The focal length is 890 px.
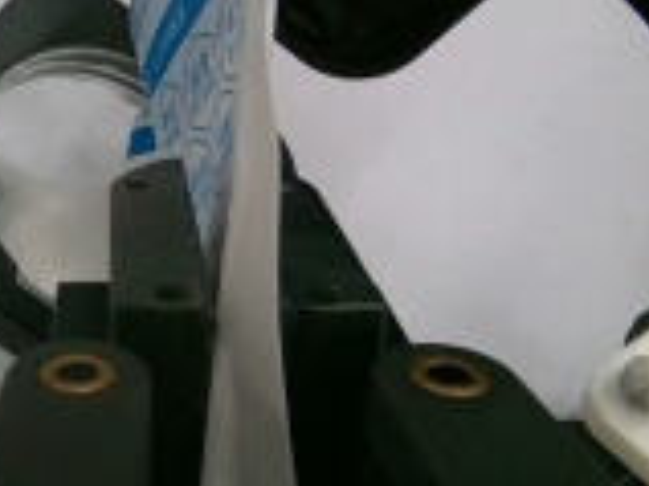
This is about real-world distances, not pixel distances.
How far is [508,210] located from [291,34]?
0.637ft

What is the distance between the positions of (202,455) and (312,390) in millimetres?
13

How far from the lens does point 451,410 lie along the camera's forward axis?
74 millimetres

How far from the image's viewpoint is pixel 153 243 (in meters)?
0.09

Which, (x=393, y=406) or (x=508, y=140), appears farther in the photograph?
(x=508, y=140)

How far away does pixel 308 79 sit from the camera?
1.077 feet

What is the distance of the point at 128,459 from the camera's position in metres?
0.06

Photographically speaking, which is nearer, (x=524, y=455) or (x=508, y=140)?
(x=524, y=455)

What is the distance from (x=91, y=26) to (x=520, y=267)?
0.746 feet

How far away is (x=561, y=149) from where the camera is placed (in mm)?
406

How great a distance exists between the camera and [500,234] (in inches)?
14.27

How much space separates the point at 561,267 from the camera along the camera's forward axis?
0.38 meters

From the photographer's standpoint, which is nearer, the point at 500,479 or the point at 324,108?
the point at 500,479

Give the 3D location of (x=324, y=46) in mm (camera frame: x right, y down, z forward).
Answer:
(-1, -42, 194)

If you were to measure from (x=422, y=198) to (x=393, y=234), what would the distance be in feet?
0.08

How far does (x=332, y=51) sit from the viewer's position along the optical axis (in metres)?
0.19

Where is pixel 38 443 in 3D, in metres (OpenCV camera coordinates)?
(-0.021, 0.015, 0.064)
